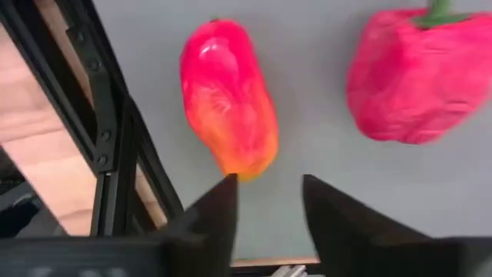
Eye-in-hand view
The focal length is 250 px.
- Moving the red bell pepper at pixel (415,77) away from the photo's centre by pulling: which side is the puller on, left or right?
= right
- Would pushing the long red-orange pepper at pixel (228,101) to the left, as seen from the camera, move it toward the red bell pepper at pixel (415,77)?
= no
